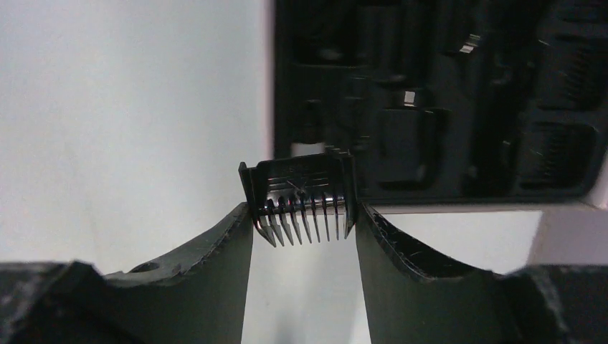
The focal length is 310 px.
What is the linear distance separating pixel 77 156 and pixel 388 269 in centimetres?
27.0

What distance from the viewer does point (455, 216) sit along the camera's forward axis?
30.4cm

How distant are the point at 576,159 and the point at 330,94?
0.21 metres

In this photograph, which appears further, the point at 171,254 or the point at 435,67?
the point at 435,67

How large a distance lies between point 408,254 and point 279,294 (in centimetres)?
25.2

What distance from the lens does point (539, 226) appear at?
0.32m

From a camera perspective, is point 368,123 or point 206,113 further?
point 206,113

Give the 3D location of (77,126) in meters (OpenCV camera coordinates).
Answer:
(-0.182, -0.037, 0.243)

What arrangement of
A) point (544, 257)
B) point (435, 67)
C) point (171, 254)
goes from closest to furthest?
point (171, 254)
point (435, 67)
point (544, 257)

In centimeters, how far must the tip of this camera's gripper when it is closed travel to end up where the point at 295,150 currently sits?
7.3

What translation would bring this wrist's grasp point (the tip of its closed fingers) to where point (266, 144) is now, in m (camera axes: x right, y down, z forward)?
(-0.026, -0.036, 0.055)

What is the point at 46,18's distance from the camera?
8.65 inches

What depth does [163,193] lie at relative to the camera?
26.6cm

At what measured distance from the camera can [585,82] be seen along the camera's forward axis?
0.23 m

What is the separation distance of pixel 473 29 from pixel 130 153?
0.902ft

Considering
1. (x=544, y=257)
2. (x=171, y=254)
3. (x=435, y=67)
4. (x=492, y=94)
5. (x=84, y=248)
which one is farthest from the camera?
(x=544, y=257)

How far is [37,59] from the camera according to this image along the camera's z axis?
226mm

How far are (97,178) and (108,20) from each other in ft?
0.41

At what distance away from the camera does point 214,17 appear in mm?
232

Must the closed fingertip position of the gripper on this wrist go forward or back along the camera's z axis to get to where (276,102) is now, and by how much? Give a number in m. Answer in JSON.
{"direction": "forward", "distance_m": 0.050}

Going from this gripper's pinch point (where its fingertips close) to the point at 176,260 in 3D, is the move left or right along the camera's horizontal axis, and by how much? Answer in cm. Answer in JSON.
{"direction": "left", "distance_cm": 3.2}

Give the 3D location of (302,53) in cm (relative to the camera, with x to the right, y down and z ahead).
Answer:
(-0.3, -7.7, 19.7)

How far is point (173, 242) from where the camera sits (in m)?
0.28

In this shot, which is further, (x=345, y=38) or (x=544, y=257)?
(x=544, y=257)

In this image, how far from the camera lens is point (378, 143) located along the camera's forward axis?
0.726 feet

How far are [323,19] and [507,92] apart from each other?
15.4 centimetres

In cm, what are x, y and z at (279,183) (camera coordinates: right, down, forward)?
(-1.2, 0.4, 13.7)
